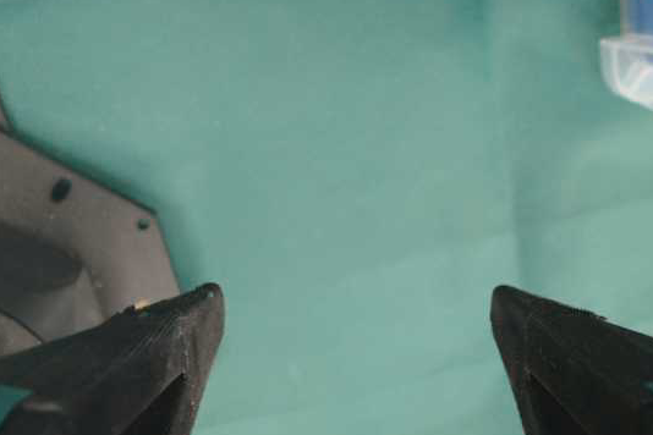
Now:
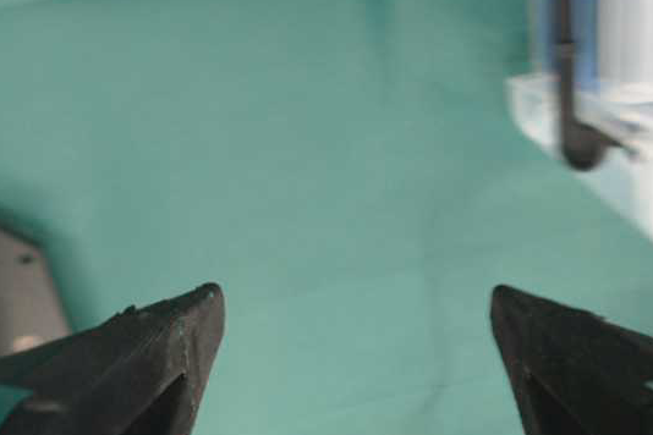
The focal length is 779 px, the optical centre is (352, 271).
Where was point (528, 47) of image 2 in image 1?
[619, 10]
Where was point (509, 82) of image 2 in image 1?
[602, 43]
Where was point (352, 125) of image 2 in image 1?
[451, 89]
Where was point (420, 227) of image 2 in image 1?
[513, 190]
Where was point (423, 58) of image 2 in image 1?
[520, 22]
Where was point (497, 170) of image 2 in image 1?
[587, 132]
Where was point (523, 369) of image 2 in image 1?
on the gripper
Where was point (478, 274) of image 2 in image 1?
[568, 236]
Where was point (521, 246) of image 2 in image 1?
[609, 207]
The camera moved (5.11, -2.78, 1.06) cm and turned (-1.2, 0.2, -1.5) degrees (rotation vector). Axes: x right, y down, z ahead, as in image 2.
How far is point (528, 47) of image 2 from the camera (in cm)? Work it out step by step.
Match in image 1: (619, 10)
Lens distortion: small
Corrected for the turn = (619, 10) rotated by (1.2, -0.2, 1.5) degrees = (625, -1)
Disparity in x = 625 - 528 = 97 px
Pixels from centre = 625 - 352 = 273 px
Depth = (focal length × move right - pixels from centre × move ahead) / disparity = (779 × 5.11 - 273 × 1.06) / 97 = (3980.69 - 289.38) / 97 = 3691.31 / 97 = 38.1 cm
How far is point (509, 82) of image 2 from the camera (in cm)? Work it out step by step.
Match in image 1: (602, 43)
Lens distortion: small
Corrected for the turn = (602, 43) rotated by (1.2, -0.2, 1.5) degrees = (607, 32)
Disparity in x = 607 - 509 = 98 px
Pixels from centre = 607 - 352 = 255 px
Depth = (focal length × move right - pixels from centre × move ahead) / disparity = (779 × 5.11 - 255 × 1.06) / 98 = (3980.69 - 270.3) / 98 = 3710.39 / 98 = 37.9 cm
